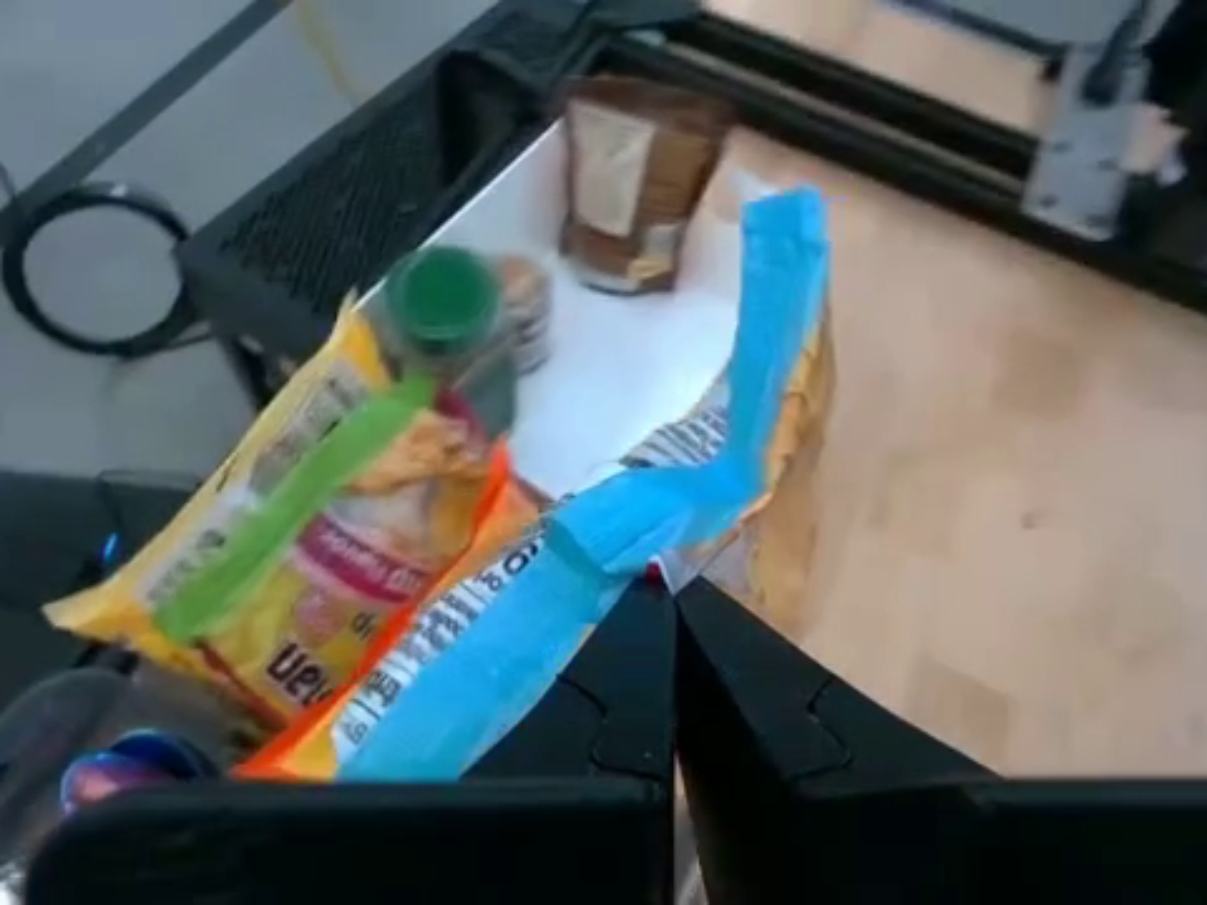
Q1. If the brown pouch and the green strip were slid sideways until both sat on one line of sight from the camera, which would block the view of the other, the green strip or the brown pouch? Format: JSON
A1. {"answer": "the green strip"}

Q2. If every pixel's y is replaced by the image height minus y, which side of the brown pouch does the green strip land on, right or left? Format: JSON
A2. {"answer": "left"}

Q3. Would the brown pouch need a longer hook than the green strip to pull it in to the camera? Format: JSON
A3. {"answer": "yes"}

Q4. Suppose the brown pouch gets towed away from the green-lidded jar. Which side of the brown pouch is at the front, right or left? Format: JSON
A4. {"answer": "right"}

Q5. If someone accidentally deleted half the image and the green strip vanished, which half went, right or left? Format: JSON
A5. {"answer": "left"}

